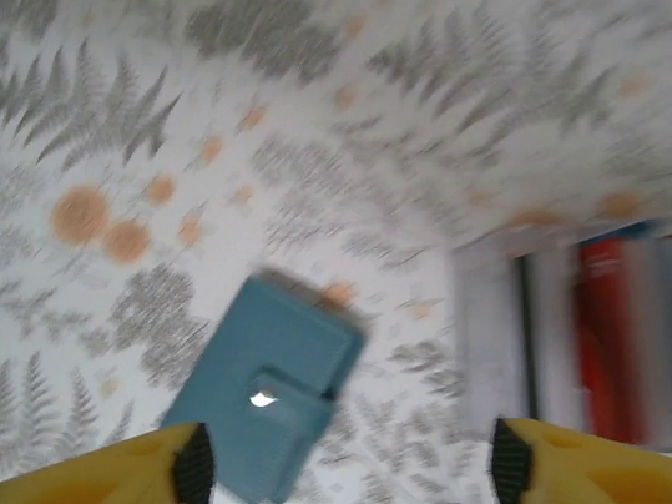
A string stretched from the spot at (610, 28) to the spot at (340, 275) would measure 239 mm.
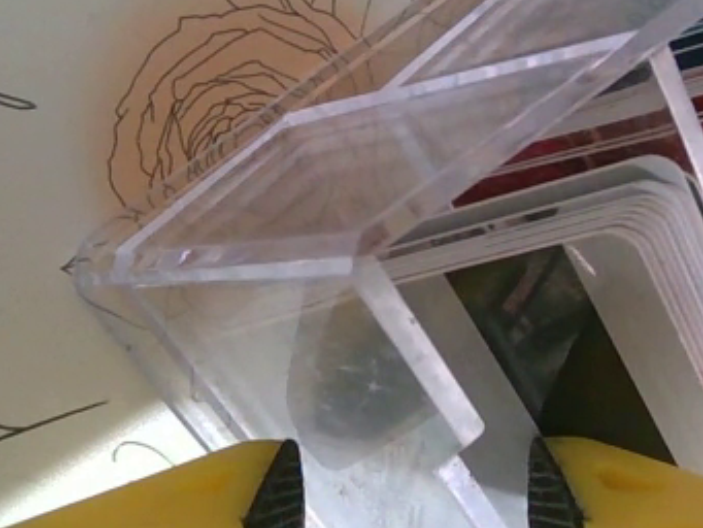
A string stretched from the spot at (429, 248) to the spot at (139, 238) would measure 39 mm.
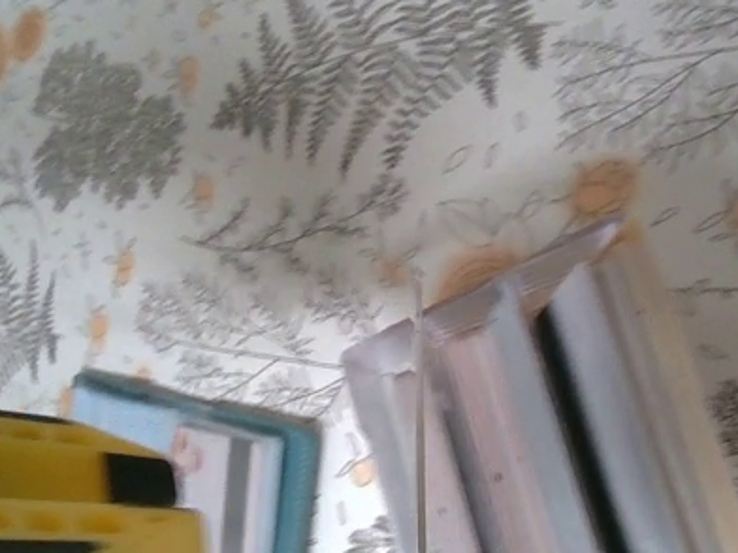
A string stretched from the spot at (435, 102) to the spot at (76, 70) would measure 228 mm.
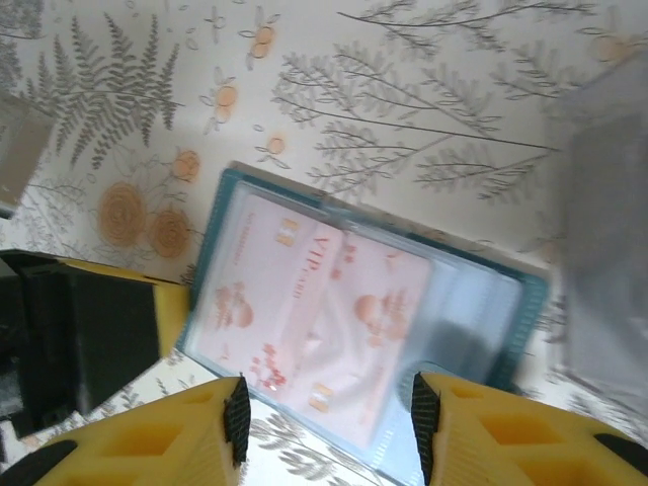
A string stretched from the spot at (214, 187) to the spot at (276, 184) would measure 39 mm.
